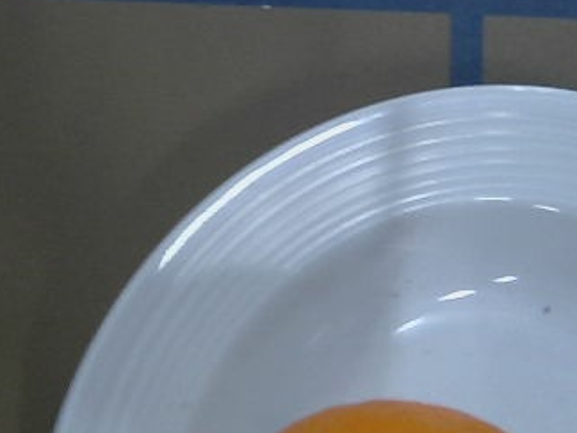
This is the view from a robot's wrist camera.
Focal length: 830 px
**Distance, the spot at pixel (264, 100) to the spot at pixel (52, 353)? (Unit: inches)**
3.6 inches

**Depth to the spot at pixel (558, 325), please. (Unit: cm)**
22.6 centimeters

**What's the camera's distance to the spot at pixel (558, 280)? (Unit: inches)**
8.7 inches

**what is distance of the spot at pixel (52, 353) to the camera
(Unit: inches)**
9.1 inches

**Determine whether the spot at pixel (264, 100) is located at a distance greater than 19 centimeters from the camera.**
yes

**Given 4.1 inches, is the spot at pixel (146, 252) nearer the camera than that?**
no

